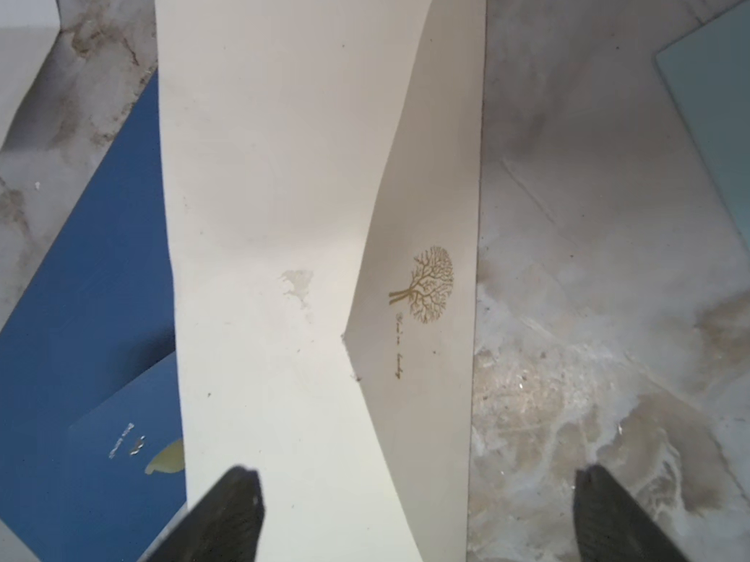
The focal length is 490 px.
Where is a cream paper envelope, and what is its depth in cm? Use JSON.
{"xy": [321, 45], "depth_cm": 16.4}
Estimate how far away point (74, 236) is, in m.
0.205
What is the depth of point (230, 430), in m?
0.184
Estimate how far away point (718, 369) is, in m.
0.162
